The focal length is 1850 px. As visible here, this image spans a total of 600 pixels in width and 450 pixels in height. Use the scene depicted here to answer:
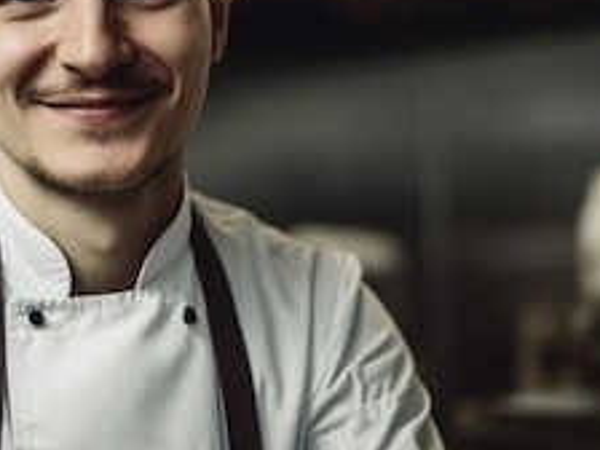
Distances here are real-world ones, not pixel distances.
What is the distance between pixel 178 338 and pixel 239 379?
76mm

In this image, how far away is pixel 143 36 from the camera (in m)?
1.76

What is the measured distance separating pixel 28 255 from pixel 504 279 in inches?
111

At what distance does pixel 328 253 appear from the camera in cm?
206

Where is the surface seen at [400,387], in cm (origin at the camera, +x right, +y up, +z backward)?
(10, -17, -198)

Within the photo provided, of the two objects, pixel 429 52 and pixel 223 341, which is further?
pixel 429 52

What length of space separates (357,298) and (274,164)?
9.61ft

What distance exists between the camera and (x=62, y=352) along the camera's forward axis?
72.2 inches

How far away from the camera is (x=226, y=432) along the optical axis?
190cm

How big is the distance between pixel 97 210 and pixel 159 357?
16 cm

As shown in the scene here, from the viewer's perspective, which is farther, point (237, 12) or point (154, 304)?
point (237, 12)

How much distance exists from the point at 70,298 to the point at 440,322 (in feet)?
9.72

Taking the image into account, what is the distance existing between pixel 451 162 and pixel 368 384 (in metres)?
2.85

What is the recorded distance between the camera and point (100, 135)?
176cm

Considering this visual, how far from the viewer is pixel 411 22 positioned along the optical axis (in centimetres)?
461

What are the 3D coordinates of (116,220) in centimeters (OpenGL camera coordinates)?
(-18, 0, -187)

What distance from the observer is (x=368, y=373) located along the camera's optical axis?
6.43 feet

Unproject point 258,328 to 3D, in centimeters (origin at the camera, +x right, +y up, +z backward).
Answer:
(-4, -11, -195)

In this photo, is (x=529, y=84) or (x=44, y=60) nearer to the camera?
(x=44, y=60)

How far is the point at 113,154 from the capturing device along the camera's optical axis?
1.77 metres

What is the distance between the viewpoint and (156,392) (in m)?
1.86
